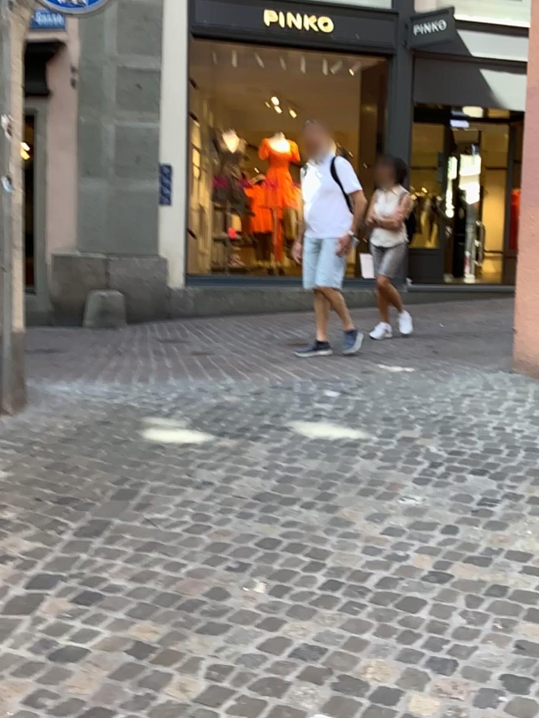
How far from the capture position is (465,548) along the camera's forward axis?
3.42 metres

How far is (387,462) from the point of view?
14.4 feet

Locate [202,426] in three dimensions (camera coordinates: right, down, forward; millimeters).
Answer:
(-340, 345, 4993)

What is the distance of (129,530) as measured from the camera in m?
3.70

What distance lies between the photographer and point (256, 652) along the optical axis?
2.77m

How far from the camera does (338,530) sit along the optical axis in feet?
11.9

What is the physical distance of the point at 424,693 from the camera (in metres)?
2.52

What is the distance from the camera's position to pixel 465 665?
104 inches

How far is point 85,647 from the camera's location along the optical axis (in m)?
2.84

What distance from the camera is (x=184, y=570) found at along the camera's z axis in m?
3.33
